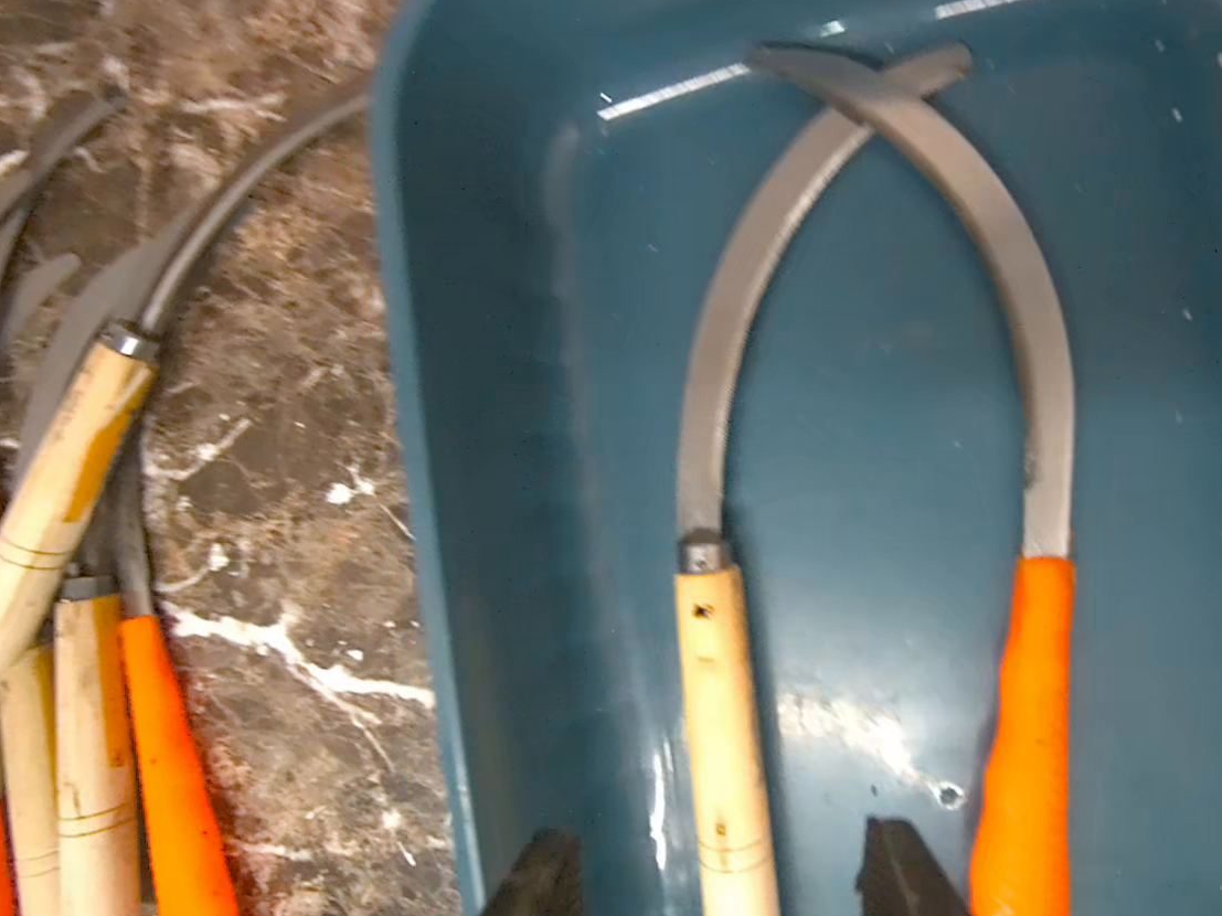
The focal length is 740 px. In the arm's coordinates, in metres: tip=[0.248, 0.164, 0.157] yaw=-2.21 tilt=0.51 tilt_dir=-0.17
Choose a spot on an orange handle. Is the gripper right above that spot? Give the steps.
Orange handle: pixel (1023, 839)
Going straight down, the gripper lands at: (837, 612)
Error right in the picture ≈ 0.054 m
Error up in the picture ≈ -0.054 m
Picture right, in the arm's axes = (cos(yaw), sin(yaw)) = (cos(-2.21), sin(-2.21)) = (-0.597, -0.803)
Picture up, in the arm's axes = (-sin(yaw), cos(yaw)) = (0.803, -0.597)
Move = error right × picture right + error up × picture up = 0.054 × (-0.597, -0.803) + (-0.054) × (0.803, -0.597) = (-0.076, -0.011) m
Goal = tip + move = (0.248, 0.164) + (-0.076, -0.011) = (0.172, 0.153) m
Length of the move = √((-0.076)² + (-0.011)²) = 0.077 m
Lined up (within 0.02 m)? 0.077 ≥ 0.02, so no
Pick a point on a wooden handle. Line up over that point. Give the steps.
Wooden handle: pixel (736, 852)
Going straight down, the gripper lands at: (837, 612)
Error right in the picture ≈ -0.026 m
Error up in the picture ≈ -0.063 m
Picture right, in the arm's axes = (cos(yaw), sin(yaw)) = (cos(-2.21), sin(-2.21)) = (-0.597, -0.803)
Picture up, in the arm's axes = (-sin(yaw), cos(yaw)) = (0.803, -0.597)
Move = error right × picture right + error up × picture up = -0.026 × (-0.597, -0.803) + (-0.063) × (0.803, -0.597) = (-0.035, 0.058) m
Goal = tip + move = (0.248, 0.164) + (-0.035, 0.058) = (0.213, 0.222) m
Length of the move = √((-0.035)² + 0.058²) = 0.068 m
Lined up before the move (within 0.02 m)? 0.068 ≥ 0.02, so no
